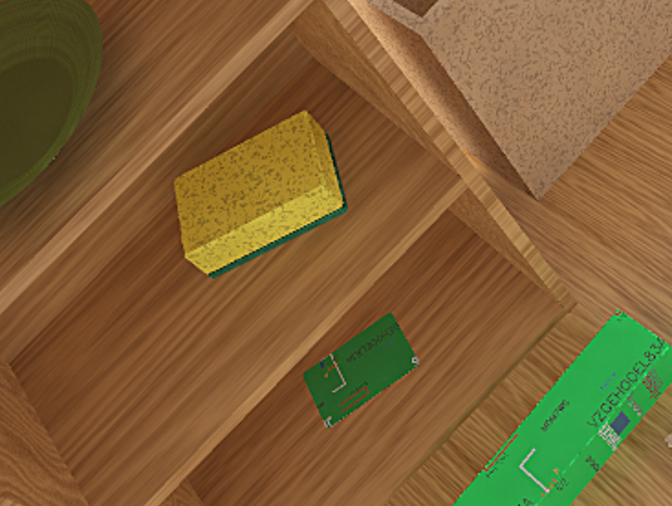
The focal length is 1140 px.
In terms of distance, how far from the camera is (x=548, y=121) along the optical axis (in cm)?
83.3

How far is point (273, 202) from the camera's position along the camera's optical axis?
2.266 feet

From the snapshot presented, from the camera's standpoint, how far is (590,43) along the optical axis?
0.814 meters

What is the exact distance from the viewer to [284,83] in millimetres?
779

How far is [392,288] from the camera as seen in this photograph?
0.894 m

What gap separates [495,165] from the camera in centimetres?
89.0

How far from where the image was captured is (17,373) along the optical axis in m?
0.777

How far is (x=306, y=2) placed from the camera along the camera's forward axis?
53.5cm

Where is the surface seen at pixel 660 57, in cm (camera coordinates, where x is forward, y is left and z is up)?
(87.4, -25.3, 15.2)

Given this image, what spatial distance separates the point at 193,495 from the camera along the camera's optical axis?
88.5 centimetres
